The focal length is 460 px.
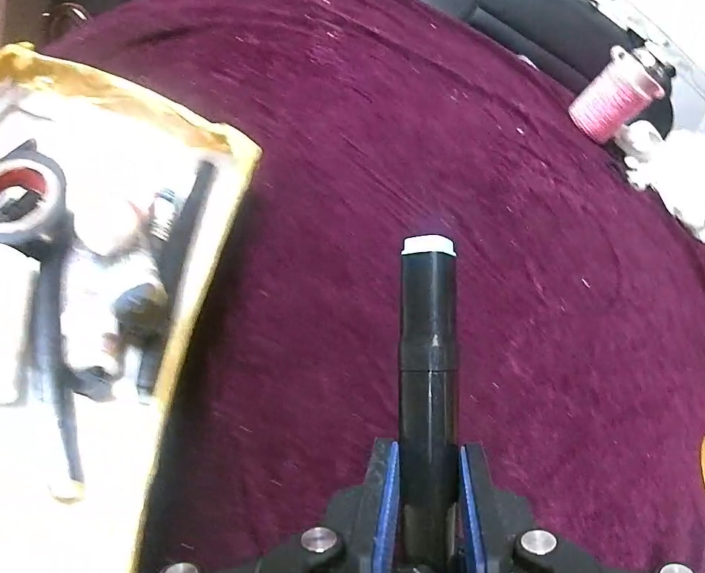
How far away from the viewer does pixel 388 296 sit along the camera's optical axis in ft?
0.878

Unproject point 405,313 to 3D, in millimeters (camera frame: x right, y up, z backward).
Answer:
(14, -7, -123)

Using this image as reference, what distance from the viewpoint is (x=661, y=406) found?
0.319m

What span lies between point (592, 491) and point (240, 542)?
0.219 metres

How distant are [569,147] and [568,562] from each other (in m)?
0.584

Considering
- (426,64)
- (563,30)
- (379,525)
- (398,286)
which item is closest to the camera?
(379,525)

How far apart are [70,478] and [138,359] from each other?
0.057 metres

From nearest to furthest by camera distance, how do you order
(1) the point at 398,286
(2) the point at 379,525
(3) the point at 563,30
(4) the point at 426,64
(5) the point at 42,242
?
1. (2) the point at 379,525
2. (5) the point at 42,242
3. (1) the point at 398,286
4. (4) the point at 426,64
5. (3) the point at 563,30

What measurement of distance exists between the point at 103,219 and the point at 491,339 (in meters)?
0.233

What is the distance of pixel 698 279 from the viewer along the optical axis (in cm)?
51.2

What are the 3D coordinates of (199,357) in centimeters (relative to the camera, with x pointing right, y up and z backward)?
(-7.1, -3.1, -20.1)

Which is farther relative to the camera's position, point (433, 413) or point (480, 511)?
point (433, 413)

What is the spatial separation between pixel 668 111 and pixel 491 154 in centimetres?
145.8

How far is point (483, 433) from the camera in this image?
0.238 m

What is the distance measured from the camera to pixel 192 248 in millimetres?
215

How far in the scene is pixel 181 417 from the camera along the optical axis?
18.2 centimetres

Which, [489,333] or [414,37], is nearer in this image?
[489,333]

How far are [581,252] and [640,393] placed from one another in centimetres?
14.8

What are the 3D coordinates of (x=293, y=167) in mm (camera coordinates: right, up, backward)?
(-41, 80, -299)

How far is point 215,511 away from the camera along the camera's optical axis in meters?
0.165

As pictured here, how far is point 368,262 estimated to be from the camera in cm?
27.8

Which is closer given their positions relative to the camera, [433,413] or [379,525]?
[379,525]

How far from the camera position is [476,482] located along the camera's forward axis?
9.6 cm
